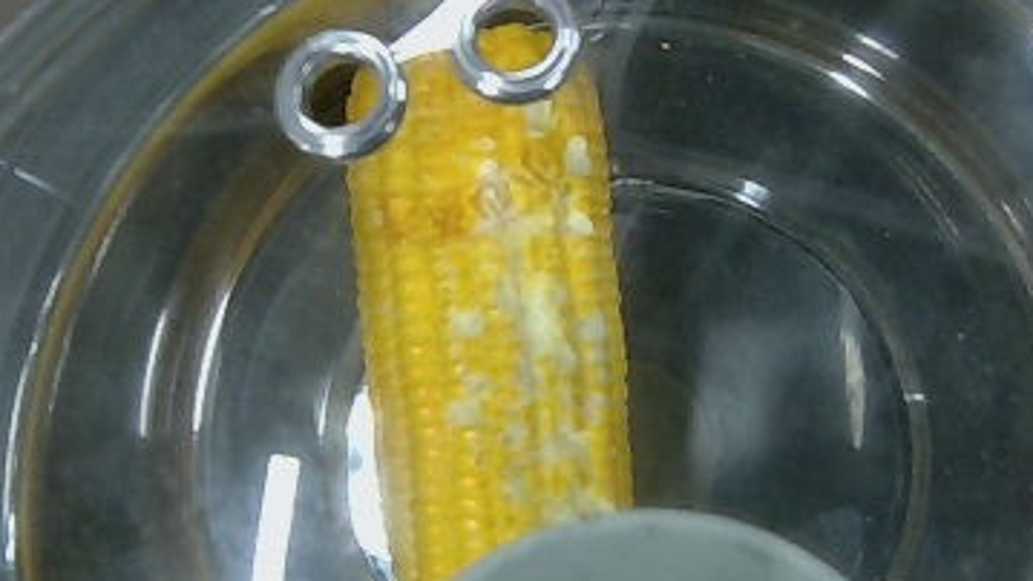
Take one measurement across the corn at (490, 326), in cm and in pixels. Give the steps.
Physical size ≈ 4.8 cm
Opposite edges: (362, 339), (617, 315)
Apparent size = √((617 - 362)² + (339 - 315)²) = 256 px
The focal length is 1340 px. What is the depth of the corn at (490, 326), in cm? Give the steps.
Distance = focal length · physical size / apparent size = 1340 · 4.8 / 256 = 25.1 cm
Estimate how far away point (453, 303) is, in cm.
24.3
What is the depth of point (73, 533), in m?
0.224
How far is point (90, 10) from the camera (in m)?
0.198
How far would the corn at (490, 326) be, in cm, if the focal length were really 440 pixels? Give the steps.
Distance = focal length · physical size / apparent size = 440 · 4.8 / 256 = 8.2 cm
